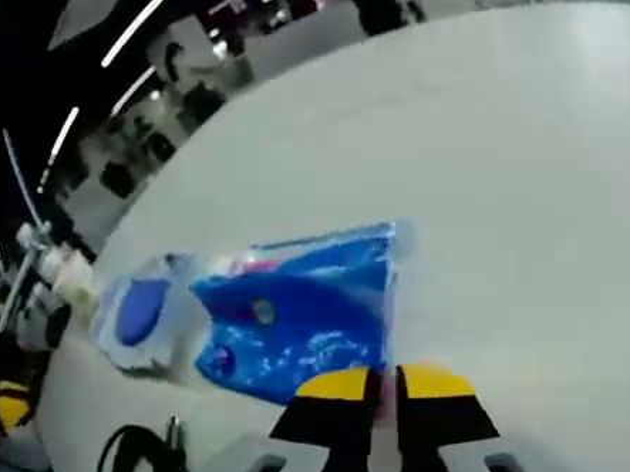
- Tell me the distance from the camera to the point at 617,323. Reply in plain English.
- The camera is 7 centimetres from the point at 617,323.
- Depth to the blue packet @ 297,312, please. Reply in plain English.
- Roughly 16 centimetres.
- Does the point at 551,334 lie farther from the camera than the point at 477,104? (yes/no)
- no
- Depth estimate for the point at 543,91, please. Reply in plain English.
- 20 centimetres or so.
